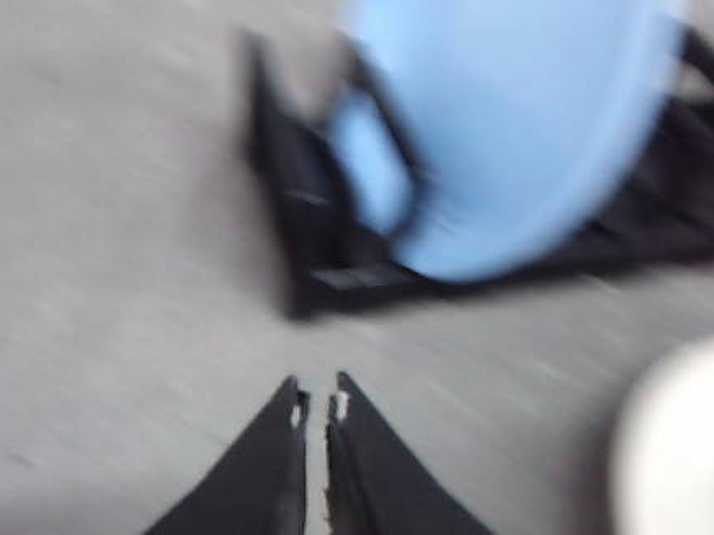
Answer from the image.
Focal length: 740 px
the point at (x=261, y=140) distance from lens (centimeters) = 37.9
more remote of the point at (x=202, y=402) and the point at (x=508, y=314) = point at (x=508, y=314)
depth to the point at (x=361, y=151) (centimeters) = 39.0
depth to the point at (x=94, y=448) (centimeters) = 28.7
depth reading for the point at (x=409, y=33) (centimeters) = 39.7
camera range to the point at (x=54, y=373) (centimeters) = 30.7
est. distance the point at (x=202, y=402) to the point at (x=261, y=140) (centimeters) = 14.2
